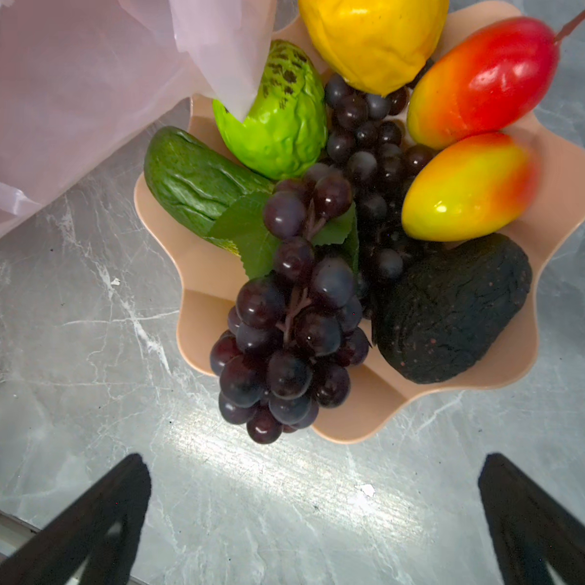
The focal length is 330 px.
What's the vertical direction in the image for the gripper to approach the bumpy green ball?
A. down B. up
B
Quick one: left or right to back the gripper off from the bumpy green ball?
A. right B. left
A
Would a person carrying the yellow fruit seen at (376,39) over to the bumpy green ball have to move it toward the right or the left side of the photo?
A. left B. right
A
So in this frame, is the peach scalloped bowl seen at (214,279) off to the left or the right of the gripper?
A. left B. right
A
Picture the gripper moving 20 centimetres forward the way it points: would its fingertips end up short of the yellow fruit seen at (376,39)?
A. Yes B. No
B
